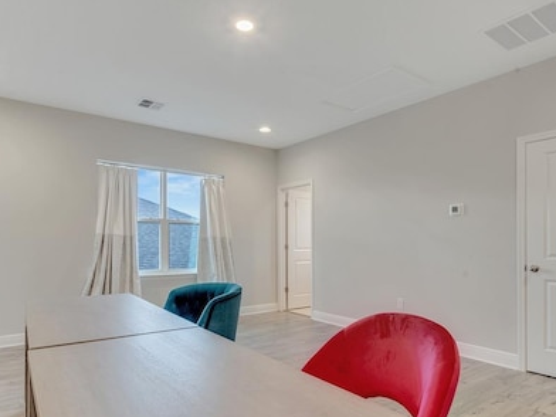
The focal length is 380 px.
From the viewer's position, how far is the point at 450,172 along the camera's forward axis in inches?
146

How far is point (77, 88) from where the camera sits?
3722mm

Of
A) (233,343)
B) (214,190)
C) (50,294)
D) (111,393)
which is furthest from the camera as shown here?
(214,190)

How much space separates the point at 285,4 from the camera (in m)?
2.44

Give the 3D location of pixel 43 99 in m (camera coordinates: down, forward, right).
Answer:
(-1.10, 4.04, -2.42)

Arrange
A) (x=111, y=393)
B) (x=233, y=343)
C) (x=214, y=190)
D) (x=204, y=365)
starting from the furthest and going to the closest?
(x=214, y=190), (x=233, y=343), (x=204, y=365), (x=111, y=393)

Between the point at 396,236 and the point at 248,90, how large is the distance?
219 centimetres

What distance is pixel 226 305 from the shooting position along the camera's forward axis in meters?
2.29

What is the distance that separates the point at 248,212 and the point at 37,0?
367cm

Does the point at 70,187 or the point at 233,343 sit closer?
the point at 233,343

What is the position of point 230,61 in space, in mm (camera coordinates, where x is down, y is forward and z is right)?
(-1168, 3163, -381)

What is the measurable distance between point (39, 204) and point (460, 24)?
167 inches

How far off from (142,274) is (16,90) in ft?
7.72

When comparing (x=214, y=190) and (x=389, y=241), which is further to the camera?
(x=214, y=190)

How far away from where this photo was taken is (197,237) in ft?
17.1

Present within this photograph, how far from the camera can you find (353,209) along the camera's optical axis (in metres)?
4.70

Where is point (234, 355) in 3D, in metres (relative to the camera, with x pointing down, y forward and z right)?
(0.47, 1.16, -0.14)

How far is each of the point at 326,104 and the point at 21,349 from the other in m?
4.01

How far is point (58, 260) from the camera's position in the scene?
13.7 feet

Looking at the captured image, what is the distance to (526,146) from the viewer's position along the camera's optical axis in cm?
320

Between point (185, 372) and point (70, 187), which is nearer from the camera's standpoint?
point (185, 372)

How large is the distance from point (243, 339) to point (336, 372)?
305 cm

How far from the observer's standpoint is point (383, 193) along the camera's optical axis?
4355 mm
